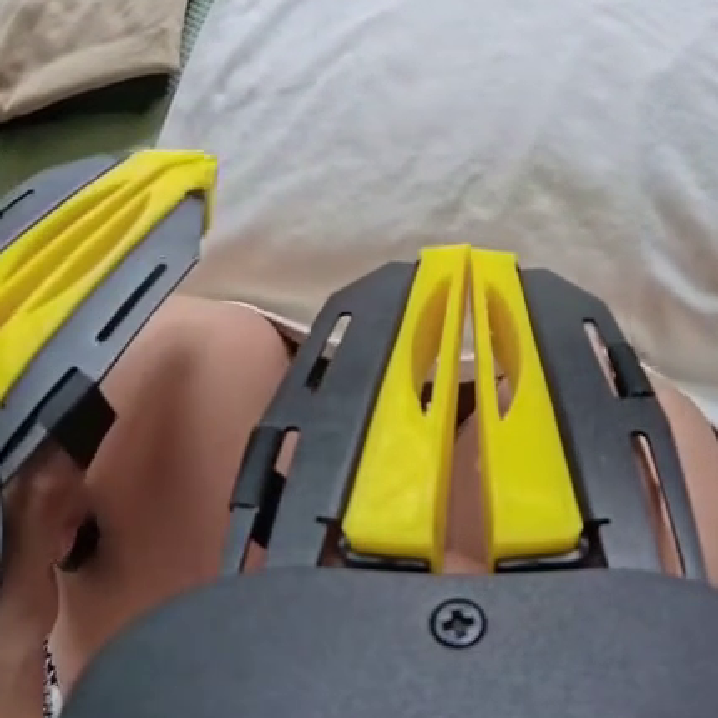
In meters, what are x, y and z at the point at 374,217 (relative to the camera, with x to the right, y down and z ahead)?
(0.006, -0.064, 0.208)

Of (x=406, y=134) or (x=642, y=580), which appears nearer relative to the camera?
(x=642, y=580)

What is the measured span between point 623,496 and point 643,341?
0.145 metres

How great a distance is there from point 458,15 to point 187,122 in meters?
0.175

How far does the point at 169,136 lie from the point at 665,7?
298 millimetres

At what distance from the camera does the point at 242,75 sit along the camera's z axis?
9.70 inches

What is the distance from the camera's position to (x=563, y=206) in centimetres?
17.2

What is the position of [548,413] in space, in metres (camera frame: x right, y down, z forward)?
(0.031, 0.010, 0.074)

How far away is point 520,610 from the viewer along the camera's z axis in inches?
1.94

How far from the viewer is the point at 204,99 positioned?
25.7cm

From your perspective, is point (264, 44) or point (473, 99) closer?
point (473, 99)

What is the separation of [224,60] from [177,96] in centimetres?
4.0

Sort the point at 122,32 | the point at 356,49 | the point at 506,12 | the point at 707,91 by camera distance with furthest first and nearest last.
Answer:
the point at 122,32 → the point at 356,49 → the point at 506,12 → the point at 707,91

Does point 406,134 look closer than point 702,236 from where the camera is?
No

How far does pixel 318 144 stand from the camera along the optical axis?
22.1 centimetres

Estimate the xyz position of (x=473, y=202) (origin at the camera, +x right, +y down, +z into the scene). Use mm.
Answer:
(48, -67, 188)

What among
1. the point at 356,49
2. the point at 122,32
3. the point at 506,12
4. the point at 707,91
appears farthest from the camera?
the point at 122,32

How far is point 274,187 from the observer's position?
9.13 inches

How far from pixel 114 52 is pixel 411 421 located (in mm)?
328

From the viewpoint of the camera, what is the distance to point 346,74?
21.7cm

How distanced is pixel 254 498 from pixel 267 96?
0.771 feet

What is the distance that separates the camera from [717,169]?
0.468ft

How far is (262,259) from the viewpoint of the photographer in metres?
0.240
